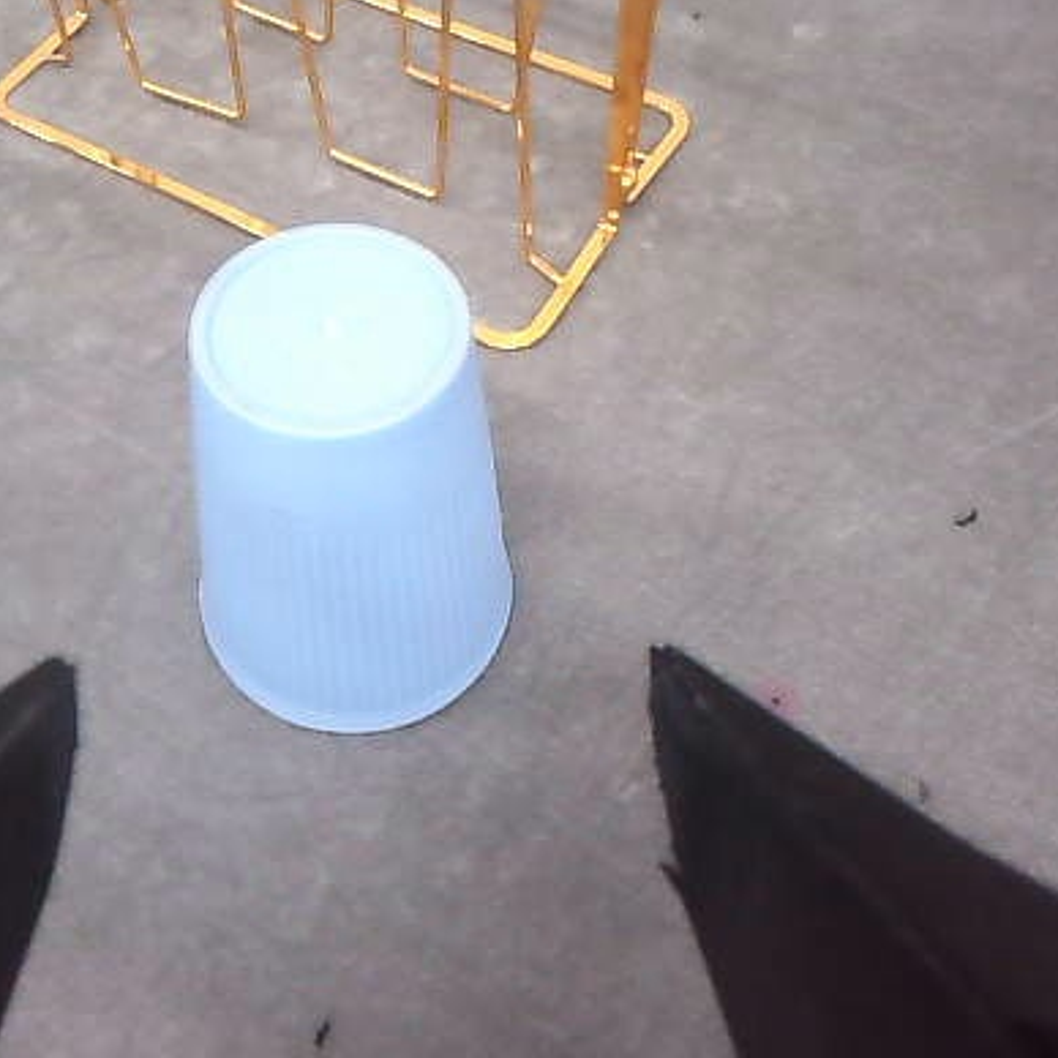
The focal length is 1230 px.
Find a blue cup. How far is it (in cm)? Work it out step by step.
Location: (355, 568)
Edge pixels: (198, 485), (495, 471)
Span in the image = √((495 - 198)² + (485 - 471)²) = 297 px
True span ≈ 6.5 cm
Distance from the camera = focal length · true span / span in the image = 1230 · 6.5 / 297 = 26.9 cm
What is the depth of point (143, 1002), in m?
0.271
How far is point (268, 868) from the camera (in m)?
0.286
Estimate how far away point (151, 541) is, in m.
0.342
